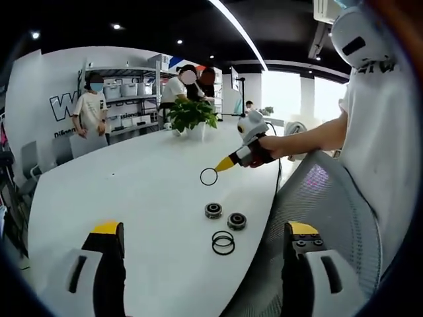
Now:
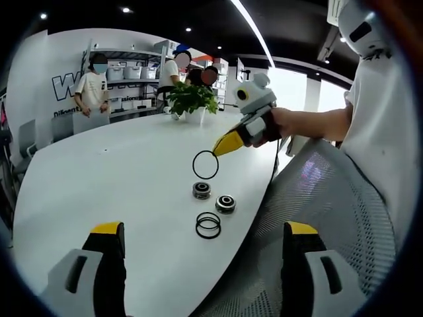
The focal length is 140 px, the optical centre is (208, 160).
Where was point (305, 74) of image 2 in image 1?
[298, 74]
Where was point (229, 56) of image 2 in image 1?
[222, 64]
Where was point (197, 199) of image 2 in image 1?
[209, 219]
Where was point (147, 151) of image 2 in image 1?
[155, 173]
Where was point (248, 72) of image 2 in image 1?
[242, 80]
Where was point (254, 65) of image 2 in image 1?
[248, 70]
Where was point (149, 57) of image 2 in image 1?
[143, 73]
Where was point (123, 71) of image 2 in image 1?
[119, 89]
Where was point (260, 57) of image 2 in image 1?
[253, 62]
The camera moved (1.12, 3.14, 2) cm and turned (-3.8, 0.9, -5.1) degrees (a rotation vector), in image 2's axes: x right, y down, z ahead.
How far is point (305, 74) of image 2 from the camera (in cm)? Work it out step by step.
Same point in image 1: (298, 74)
Lens distortion: too large to triangulate
Estimated depth ≈ 377.3 cm
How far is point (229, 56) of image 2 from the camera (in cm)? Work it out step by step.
Same point in image 1: (222, 64)
Lens distortion: too large to triangulate
Estimated depth ≈ 436.4 cm
